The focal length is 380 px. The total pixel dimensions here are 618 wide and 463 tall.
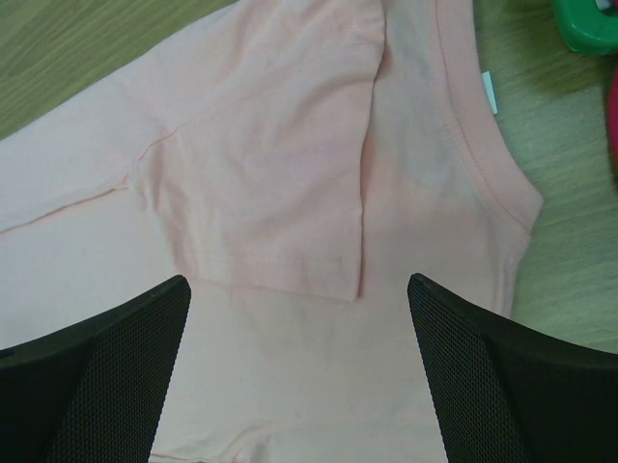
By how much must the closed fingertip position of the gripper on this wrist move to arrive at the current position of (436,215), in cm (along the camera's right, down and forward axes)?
(8.6, -3.1, 9.2)

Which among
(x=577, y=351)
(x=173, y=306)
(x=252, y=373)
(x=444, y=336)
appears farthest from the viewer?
(x=252, y=373)

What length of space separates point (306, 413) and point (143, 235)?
0.678 ft

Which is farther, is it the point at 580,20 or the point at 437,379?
the point at 580,20

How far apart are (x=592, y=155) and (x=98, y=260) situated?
0.400 m

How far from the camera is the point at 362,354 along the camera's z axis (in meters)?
0.272

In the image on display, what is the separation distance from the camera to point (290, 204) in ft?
0.917

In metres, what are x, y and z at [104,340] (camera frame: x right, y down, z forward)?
(-0.049, 0.026, 0.089)

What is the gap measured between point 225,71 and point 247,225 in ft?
0.386

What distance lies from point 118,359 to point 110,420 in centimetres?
1.4

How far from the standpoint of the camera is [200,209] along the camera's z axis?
0.310 m

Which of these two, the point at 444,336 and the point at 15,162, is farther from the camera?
the point at 15,162

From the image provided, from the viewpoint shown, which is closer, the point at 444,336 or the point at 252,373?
the point at 444,336

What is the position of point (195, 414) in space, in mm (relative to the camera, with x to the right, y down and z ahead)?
(-105, 164, 341)

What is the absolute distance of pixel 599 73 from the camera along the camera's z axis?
0.661 feet

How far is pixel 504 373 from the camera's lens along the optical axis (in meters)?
0.075

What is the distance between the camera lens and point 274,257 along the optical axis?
28.9 centimetres

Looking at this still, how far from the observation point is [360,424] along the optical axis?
279 mm

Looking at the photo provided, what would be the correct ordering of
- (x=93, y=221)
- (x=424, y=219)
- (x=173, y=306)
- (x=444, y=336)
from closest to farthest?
(x=444, y=336) < (x=173, y=306) < (x=424, y=219) < (x=93, y=221)

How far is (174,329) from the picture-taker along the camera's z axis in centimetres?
13.3

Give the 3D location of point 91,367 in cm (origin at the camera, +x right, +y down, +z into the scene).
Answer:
(-4.9, 3.0, 8.4)

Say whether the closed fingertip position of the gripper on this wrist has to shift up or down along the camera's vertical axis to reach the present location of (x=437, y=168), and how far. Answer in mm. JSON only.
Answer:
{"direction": "up", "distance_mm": 61}

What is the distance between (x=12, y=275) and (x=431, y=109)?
1.537ft

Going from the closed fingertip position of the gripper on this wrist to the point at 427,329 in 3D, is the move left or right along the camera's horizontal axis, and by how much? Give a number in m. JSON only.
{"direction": "right", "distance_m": 0.045}

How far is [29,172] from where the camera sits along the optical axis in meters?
0.387

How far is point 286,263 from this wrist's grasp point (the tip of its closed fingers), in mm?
138

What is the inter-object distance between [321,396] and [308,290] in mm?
83
